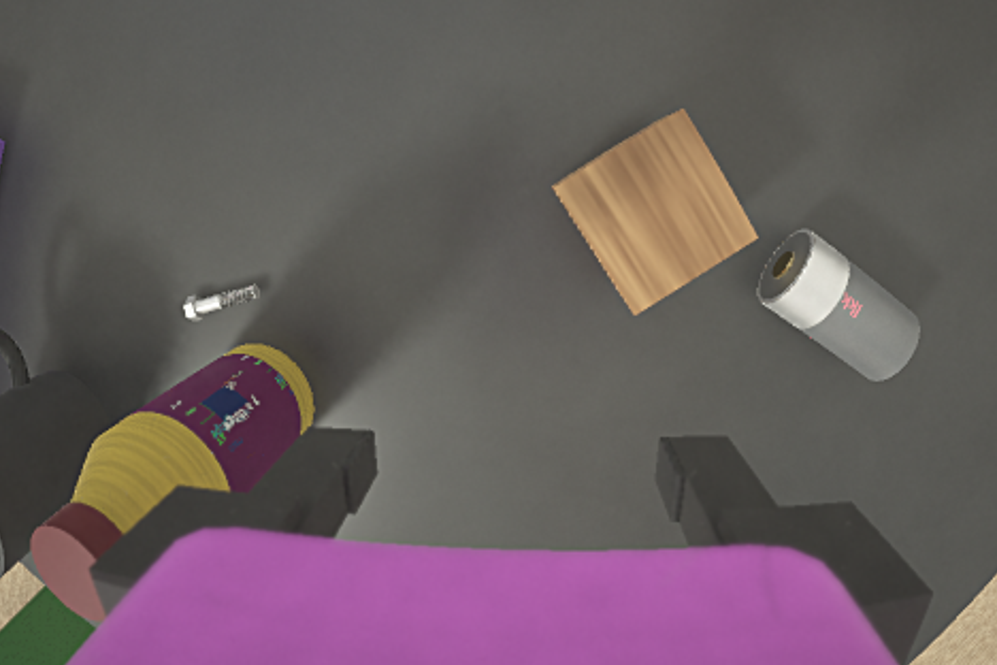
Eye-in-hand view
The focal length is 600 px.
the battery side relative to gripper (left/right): Right
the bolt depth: 21.9 cm
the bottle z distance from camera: 14.4 cm
